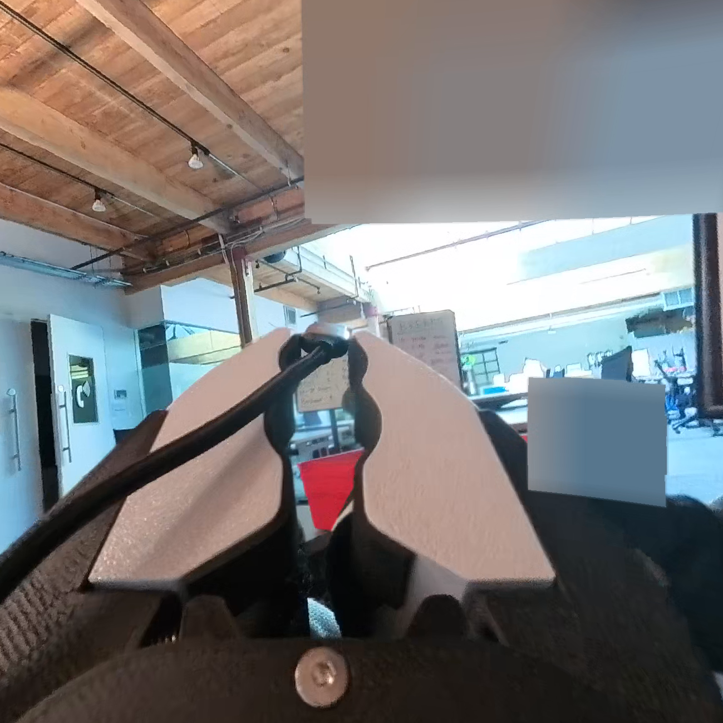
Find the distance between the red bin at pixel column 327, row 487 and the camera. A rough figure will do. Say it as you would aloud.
Six hundred forty-three millimetres
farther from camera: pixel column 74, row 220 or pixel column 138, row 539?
Pixel column 74, row 220
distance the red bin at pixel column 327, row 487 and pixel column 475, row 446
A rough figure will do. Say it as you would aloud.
Five hundred eighty-five millimetres
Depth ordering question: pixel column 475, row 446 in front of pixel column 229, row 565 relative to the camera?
Nope
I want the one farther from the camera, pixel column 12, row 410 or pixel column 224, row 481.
Pixel column 12, row 410
